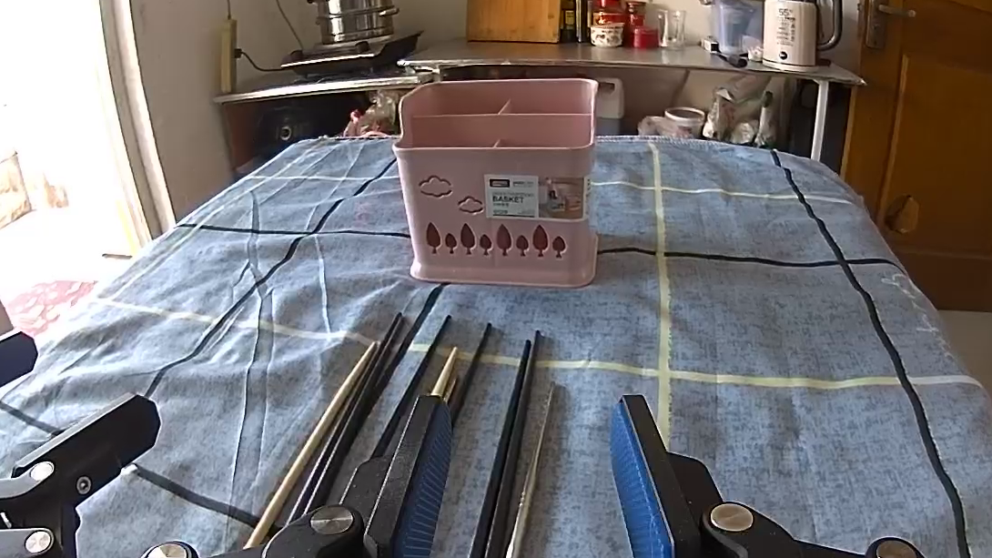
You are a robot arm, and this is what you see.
**Question:** The kettle located at 790,25 doesn't move. Which way, right or left, does the thin dark metal utensil located at 501,518 need to travel in the image to reach it?
**Answer:** right

**Question:** Toward which side of the frame must the pink utensil basket located at 491,156 be moved to get to the kettle located at 790,25? Say left or right.
**Answer:** right

**Question:** Which vertical direction in the frame gets the pink utensil basket located at 491,156 over to the thin dark metal utensil located at 501,518?
**Answer:** down

**Question:** Should the kettle located at 790,25 go down or up in the frame in order to reach the thin dark metal utensil located at 501,518?
**Answer:** down

**Question:** Would the pink utensil basket located at 491,156 turn out too wide for fingers spreading to 8 in?
**Answer:** No.

